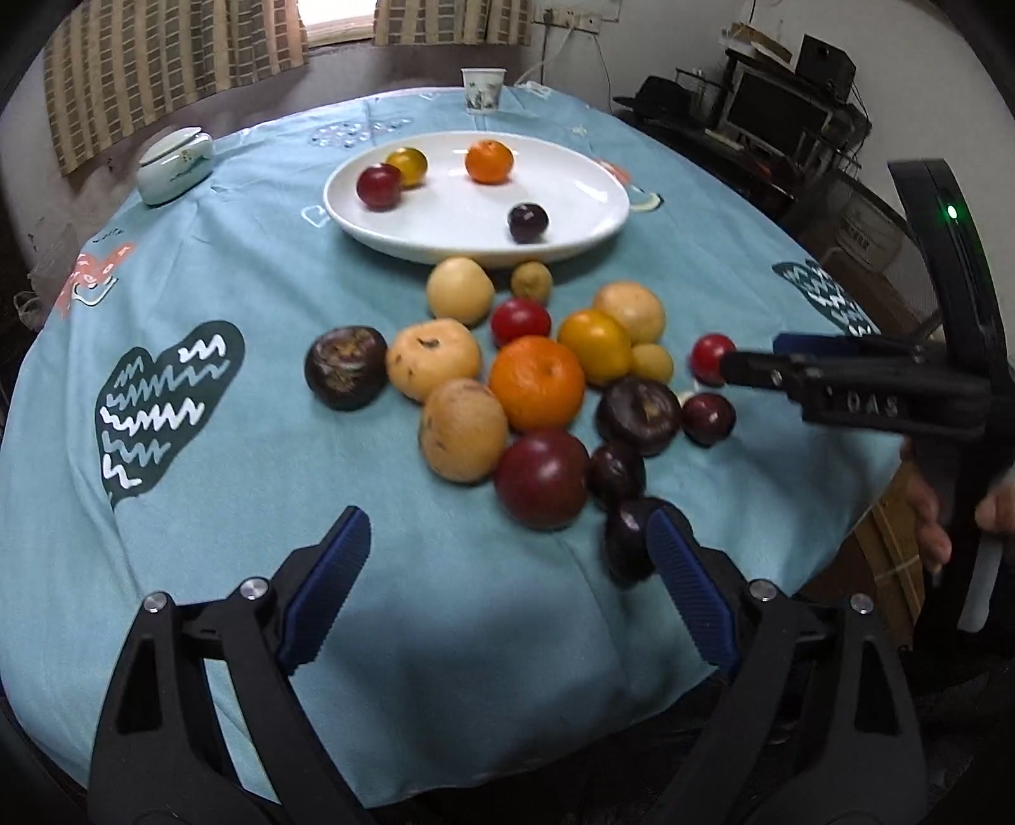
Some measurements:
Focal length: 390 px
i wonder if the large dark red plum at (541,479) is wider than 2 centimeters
yes
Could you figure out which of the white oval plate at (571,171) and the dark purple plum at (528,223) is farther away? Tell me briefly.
I'd go with the white oval plate.
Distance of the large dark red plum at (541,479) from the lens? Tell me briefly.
14.3 centimeters from the camera.
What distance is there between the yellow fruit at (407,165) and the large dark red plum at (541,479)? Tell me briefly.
About 29.7 centimeters apart.
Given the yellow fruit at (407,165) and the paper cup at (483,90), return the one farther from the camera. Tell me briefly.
I'd go with the paper cup.
